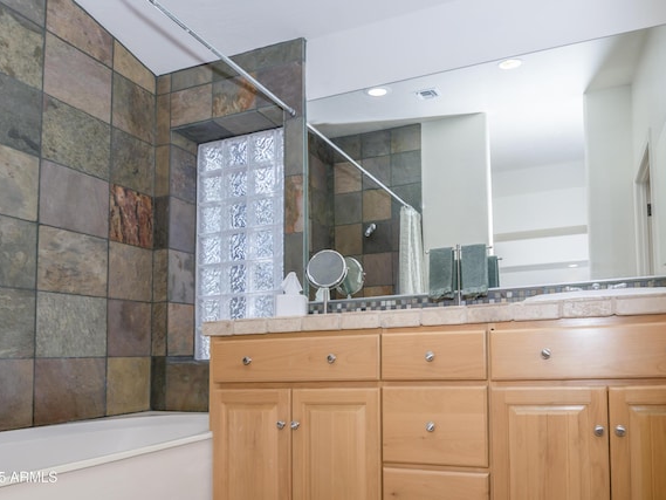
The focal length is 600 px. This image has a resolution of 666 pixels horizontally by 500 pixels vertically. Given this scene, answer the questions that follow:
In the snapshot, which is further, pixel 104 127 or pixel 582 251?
pixel 104 127

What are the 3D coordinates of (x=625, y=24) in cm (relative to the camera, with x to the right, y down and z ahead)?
(113, -87, 230)

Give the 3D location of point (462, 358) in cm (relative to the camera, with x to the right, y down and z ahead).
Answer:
(40, 34, 185)

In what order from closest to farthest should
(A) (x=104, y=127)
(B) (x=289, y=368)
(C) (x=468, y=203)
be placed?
(B) (x=289, y=368) < (C) (x=468, y=203) < (A) (x=104, y=127)

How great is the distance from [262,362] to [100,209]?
53.5 inches

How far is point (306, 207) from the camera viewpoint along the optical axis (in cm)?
293

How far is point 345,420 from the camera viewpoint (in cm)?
201

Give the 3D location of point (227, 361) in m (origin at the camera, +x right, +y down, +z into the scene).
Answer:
(-0.40, 0.42, 2.28)

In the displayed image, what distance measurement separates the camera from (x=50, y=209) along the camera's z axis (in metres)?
2.75

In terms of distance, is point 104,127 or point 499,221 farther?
point 104,127

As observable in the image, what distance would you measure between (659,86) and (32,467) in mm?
2738

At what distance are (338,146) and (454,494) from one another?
1671 mm

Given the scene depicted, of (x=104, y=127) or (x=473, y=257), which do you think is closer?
(x=473, y=257)

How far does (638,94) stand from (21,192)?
2548 mm

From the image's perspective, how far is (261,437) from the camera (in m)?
2.15

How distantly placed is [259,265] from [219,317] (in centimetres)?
39

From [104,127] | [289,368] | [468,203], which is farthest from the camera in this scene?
[104,127]

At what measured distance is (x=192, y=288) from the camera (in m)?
3.40

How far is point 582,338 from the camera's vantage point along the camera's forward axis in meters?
1.71

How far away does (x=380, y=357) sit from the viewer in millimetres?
1987

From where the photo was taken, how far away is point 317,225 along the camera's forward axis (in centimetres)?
290

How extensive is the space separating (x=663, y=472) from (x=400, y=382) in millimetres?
773

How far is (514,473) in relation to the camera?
5.73 ft
